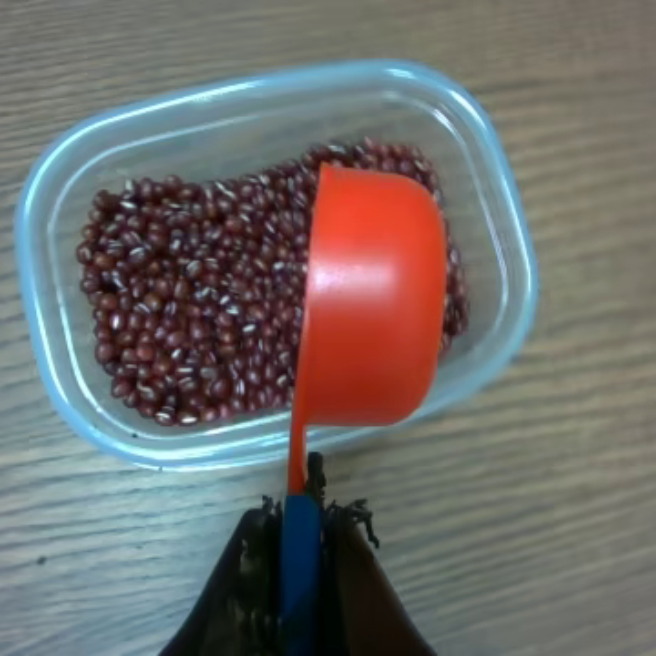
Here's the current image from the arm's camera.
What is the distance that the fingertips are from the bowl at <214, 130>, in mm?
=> Roughly 147 millimetres
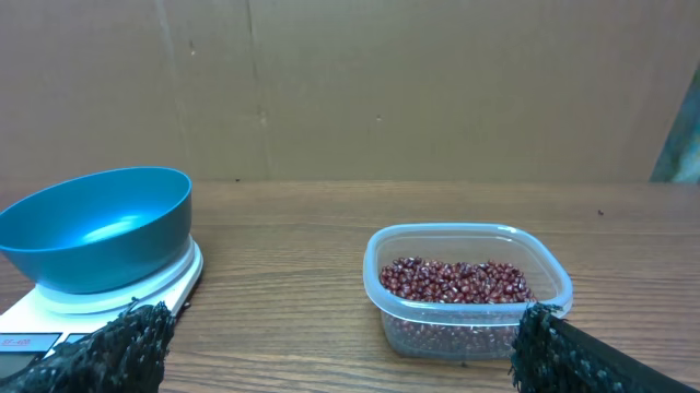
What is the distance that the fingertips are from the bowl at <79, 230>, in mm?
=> Roughly 420 millimetres
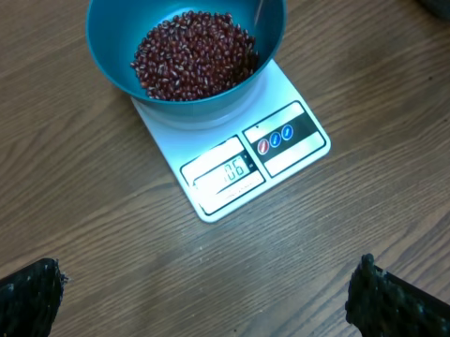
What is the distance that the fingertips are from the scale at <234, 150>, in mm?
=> Roughly 220 millimetres
